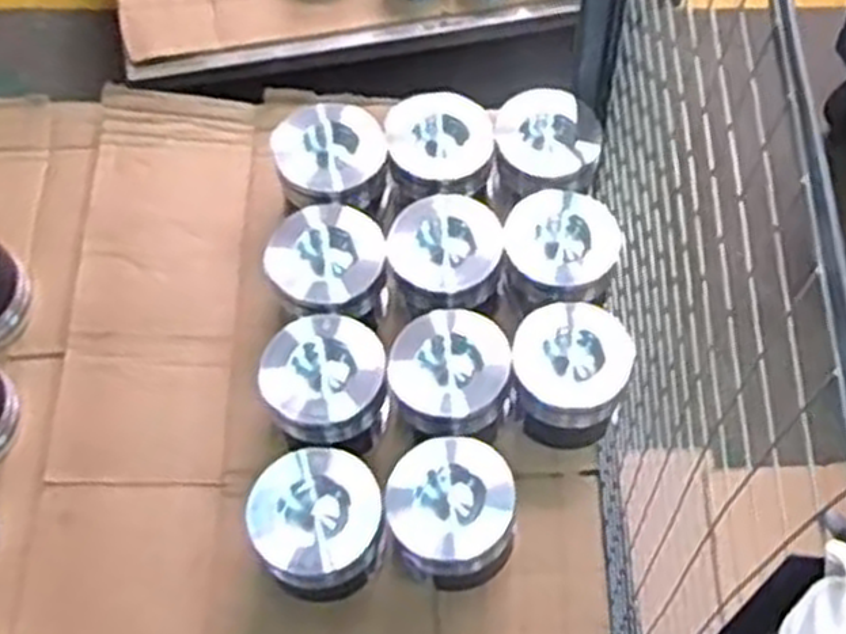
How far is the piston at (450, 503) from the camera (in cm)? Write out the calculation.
Edges: (450, 436), (450, 590)
Real size ~ 14.0 cm
Apparent size = 590 - 436 = 154 px
Focal length ~ 1020 px
Distance = focal length * real size / apparent size = 1020 * 14.0 / 154 = 92.7 cm
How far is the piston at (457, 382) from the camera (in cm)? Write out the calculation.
Edges: (449, 309), (449, 435)
Real size ~ 12.2 cm
Apparent size = 435 - 309 = 126 px
Distance = focal length * real size / apparent size = 1020 * 12.2 / 126 = 98.8 cm
